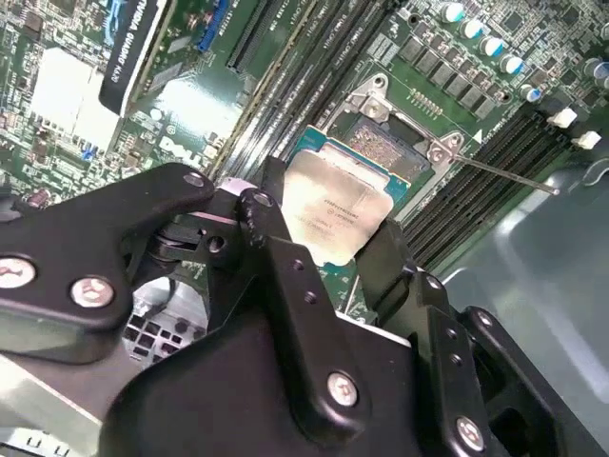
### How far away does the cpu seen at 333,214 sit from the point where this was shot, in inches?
Close to 5.9 inches.

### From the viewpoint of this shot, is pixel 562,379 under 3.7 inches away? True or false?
false

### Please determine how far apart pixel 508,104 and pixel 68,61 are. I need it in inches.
About 9.3 inches.

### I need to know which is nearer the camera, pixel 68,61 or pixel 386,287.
I'd say pixel 386,287.

